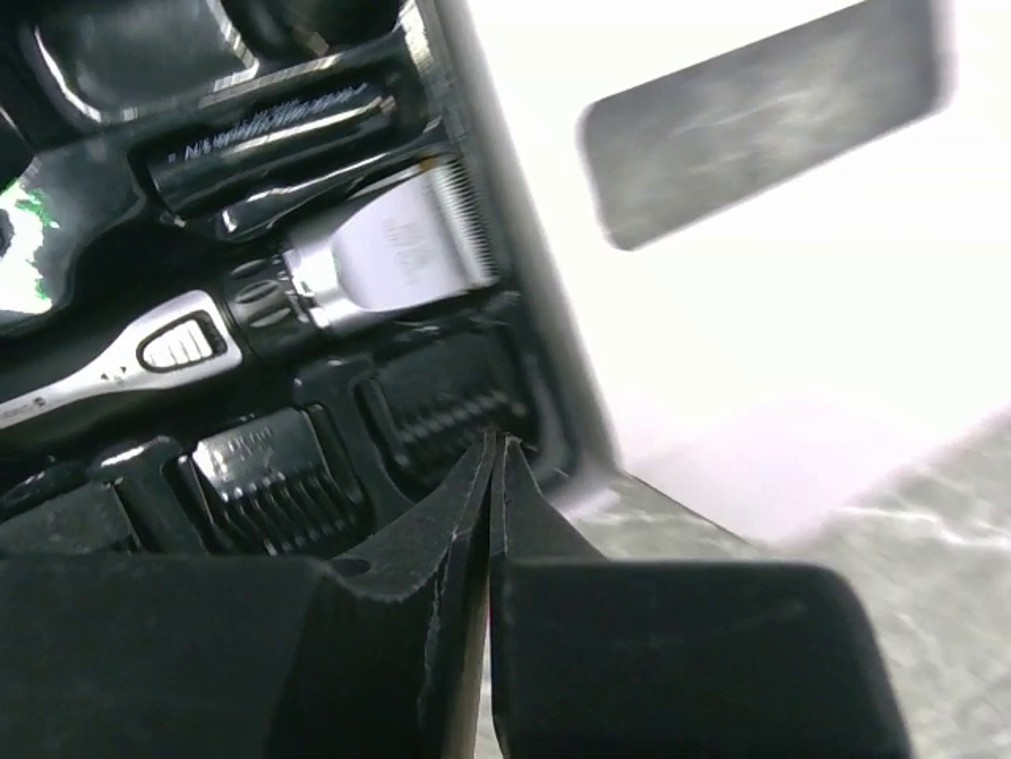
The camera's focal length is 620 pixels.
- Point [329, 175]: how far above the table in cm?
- 4.8 centimeters.
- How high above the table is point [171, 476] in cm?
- 5.2 centimeters.
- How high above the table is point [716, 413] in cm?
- 5.9 centimeters.
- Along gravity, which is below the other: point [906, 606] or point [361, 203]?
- Point [906, 606].
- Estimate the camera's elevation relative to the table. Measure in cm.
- 23.9 centimeters.
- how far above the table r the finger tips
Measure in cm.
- 10.5 centimeters.
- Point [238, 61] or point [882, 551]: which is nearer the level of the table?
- Point [882, 551].
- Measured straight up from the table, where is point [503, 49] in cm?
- 5.7 centimeters.
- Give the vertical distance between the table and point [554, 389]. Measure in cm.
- 5.4 centimeters.
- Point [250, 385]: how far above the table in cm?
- 4.8 centimeters.
